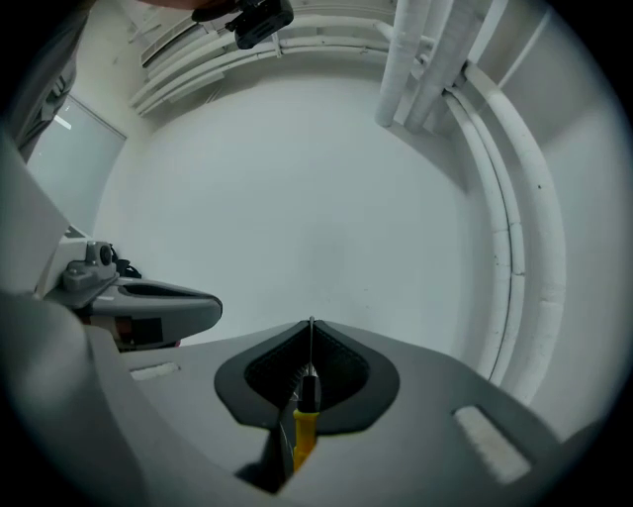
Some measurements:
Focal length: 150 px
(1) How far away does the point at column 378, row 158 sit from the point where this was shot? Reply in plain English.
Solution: The point at column 378, row 158 sits about 675 mm away.
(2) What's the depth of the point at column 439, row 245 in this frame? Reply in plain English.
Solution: That's 594 mm.
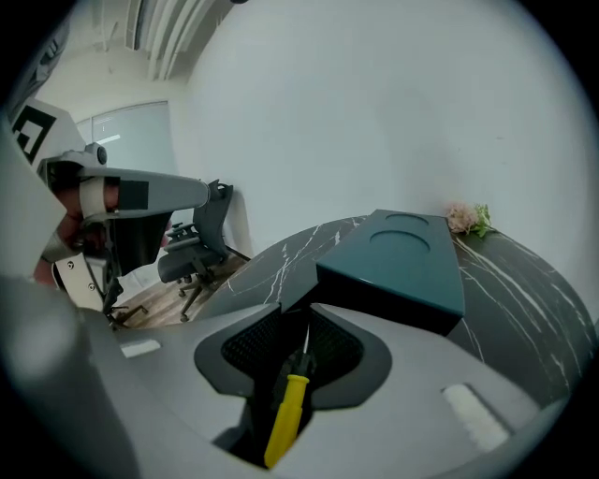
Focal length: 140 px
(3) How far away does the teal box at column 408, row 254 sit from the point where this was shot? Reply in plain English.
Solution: The teal box at column 408, row 254 sits about 139 mm away.
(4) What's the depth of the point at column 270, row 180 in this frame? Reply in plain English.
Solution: That's 784 mm.
